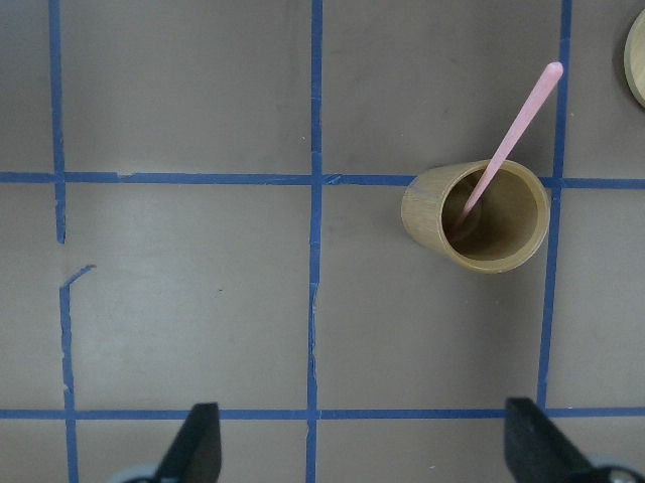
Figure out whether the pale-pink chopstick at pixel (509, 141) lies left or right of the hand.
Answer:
Right.
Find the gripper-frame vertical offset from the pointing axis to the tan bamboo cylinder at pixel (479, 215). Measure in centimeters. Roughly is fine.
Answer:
Up: 5 centimeters.
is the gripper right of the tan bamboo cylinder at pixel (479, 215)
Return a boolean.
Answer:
False
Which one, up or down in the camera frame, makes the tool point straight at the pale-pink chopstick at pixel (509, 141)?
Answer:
Up.
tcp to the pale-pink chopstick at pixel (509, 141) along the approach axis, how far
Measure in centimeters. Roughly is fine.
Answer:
About 15 centimeters.
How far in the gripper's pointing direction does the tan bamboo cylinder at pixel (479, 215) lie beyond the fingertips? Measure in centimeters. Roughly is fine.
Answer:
About 29 centimeters.
